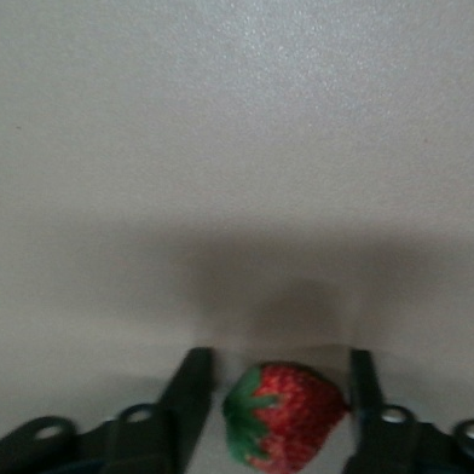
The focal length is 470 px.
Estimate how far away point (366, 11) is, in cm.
14.1
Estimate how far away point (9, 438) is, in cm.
10.5
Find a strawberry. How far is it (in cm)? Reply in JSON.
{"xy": [283, 408], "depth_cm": 13.1}
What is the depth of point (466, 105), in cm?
14.4
